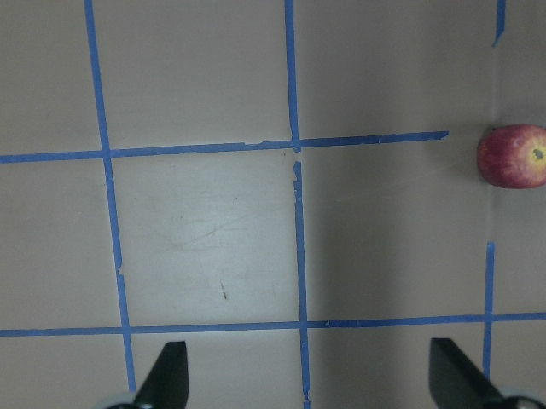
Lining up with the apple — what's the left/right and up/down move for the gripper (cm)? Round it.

It needs 24 centimetres right and 9 centimetres up.

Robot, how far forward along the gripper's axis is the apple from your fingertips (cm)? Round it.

Approx. 28 centimetres.

